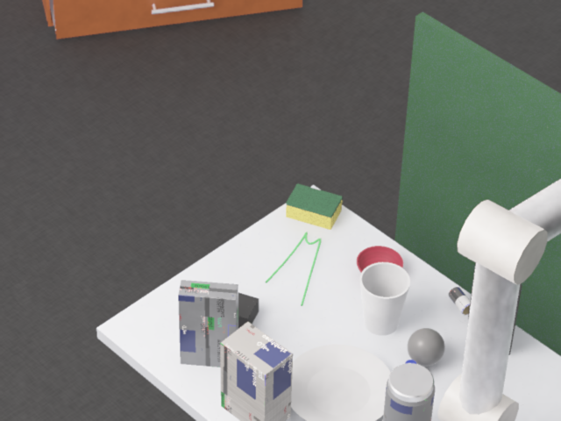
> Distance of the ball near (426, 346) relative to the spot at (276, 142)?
4.8 ft
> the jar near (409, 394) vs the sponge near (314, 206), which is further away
The sponge
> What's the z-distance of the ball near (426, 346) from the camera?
9.6 ft
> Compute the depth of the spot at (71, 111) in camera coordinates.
14.4 ft
